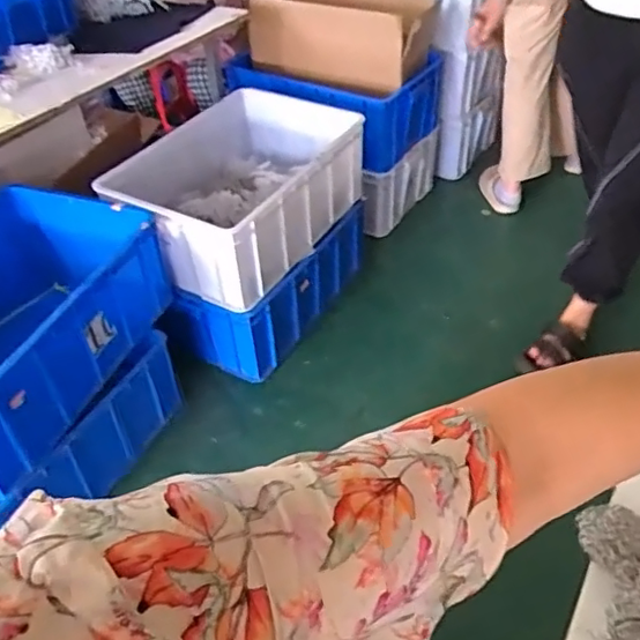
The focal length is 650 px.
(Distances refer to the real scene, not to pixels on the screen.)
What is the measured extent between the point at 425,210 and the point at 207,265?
1.068m

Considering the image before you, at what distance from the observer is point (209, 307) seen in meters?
1.568

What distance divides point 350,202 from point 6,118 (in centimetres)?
84.9

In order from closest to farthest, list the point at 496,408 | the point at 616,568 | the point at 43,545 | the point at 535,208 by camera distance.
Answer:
the point at 43,545
the point at 496,408
the point at 616,568
the point at 535,208

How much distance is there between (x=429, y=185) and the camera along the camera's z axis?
7.563ft

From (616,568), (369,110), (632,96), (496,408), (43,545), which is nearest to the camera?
(43,545)

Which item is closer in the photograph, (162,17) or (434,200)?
(162,17)

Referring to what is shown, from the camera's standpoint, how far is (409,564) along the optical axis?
27.8 centimetres

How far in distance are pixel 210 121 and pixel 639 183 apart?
3.621 ft

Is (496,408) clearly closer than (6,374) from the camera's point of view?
Yes

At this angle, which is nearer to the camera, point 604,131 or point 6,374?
point 6,374

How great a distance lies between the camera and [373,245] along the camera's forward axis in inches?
83.97

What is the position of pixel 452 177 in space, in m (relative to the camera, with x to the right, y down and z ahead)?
(0.495, -0.534, 2.373)

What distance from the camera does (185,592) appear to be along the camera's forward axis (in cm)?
22.1

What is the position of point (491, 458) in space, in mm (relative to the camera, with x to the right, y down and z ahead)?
(84, 67, 314)

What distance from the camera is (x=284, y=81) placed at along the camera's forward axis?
1.943 metres

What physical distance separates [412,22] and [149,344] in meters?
1.192

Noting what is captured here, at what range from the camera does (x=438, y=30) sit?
192.1 centimetres

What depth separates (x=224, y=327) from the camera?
159.7 centimetres

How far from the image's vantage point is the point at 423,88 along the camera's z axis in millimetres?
1915

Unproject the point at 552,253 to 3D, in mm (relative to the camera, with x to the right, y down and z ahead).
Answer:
(627, -180, 1707)

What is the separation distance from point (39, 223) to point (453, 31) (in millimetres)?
1323

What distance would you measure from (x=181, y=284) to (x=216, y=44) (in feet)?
3.163
